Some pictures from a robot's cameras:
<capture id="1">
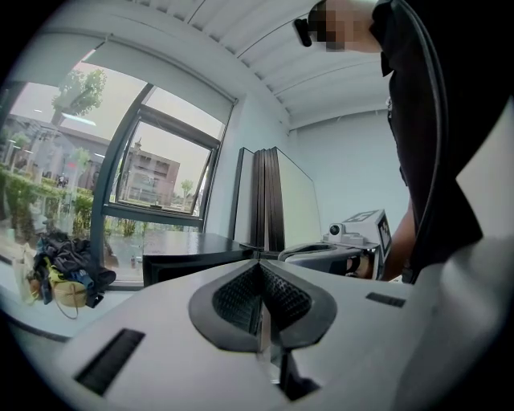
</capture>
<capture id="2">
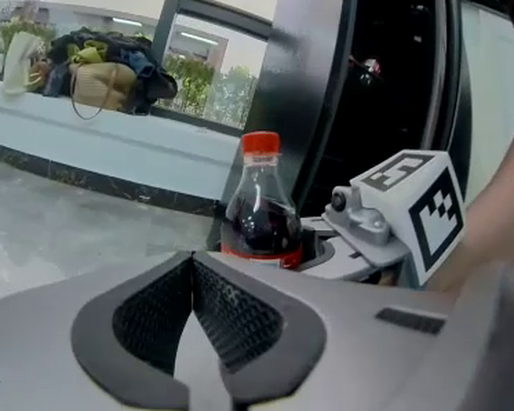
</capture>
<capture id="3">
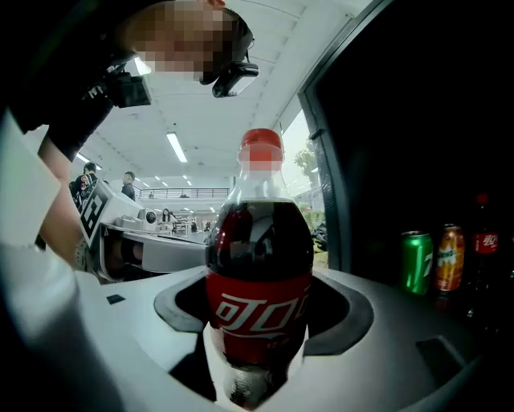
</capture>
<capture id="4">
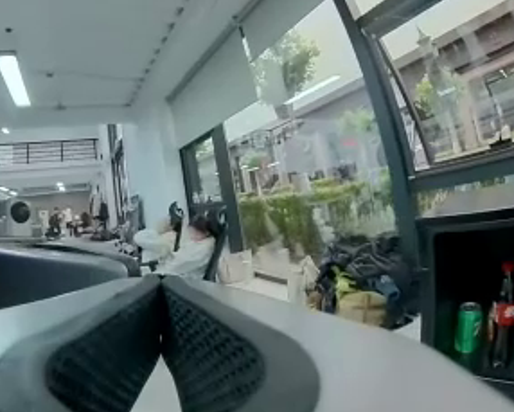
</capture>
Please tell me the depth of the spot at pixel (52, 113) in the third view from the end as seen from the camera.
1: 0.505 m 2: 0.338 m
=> 1: 0.505 m
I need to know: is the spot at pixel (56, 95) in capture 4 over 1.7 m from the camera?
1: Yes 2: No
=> 1: Yes
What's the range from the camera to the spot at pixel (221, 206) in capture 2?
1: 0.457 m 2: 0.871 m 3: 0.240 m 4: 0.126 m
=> 2: 0.871 m
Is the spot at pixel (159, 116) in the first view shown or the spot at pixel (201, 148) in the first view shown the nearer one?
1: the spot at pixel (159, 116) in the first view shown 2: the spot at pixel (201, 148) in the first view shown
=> 1: the spot at pixel (159, 116) in the first view shown
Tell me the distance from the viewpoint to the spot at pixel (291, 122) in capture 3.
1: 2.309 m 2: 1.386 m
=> 2: 1.386 m
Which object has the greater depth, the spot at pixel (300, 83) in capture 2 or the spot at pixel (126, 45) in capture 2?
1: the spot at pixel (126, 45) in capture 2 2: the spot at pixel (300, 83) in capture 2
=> 1: the spot at pixel (126, 45) in capture 2
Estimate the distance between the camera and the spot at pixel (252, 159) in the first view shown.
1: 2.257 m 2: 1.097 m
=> 2: 1.097 m
